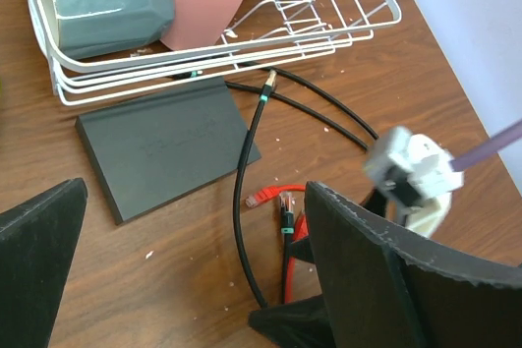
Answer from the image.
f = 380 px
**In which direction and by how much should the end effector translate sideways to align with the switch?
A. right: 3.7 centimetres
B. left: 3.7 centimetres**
B. left: 3.7 centimetres

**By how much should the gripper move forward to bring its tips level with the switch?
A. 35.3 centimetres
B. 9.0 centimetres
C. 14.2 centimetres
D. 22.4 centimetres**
C. 14.2 centimetres

